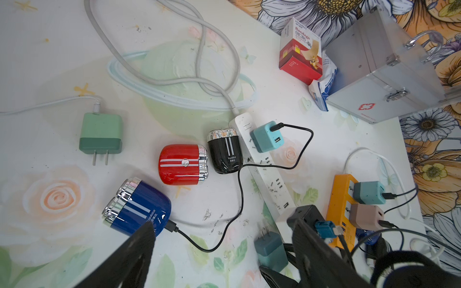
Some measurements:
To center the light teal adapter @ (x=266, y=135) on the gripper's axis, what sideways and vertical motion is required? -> In the end effector's frame, pointing the fingers straight at the light teal adapter @ (x=266, y=135) calls for a shift of 6.6 cm to the right and 2.3 cm down.
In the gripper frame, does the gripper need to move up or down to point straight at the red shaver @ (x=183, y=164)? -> In gripper coordinates, pointing straight at the red shaver @ (x=183, y=164) requires the gripper to move down.
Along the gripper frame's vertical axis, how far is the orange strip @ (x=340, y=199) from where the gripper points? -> In gripper coordinates, the vertical correction needed to align with the orange strip @ (x=340, y=199) is 18.4 cm down.
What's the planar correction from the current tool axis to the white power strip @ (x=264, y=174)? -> Aligning the claw with the white power strip @ (x=264, y=174) in the gripper's frame takes 6.9 cm to the right and 9.4 cm down.
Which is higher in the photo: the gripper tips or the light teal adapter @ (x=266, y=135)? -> In the photo, the light teal adapter @ (x=266, y=135) appears higher than the gripper tips.
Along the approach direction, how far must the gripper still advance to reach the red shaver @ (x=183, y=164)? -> Roughly 12.6 cm.
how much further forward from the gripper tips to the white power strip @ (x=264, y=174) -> Approx. 16.7 cm.
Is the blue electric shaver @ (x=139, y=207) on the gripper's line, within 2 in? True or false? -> False
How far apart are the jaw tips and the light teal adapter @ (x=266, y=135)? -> About 18.2 cm straight-line.
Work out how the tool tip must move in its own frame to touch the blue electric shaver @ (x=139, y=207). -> It's 10.2 cm to the left, 6.6 cm down and 7.5 cm forward in the gripper's frame.
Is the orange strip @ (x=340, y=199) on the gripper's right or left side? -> Confirmed: right.
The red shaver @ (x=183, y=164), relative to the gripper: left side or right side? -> It's left for the red shaver @ (x=183, y=164).
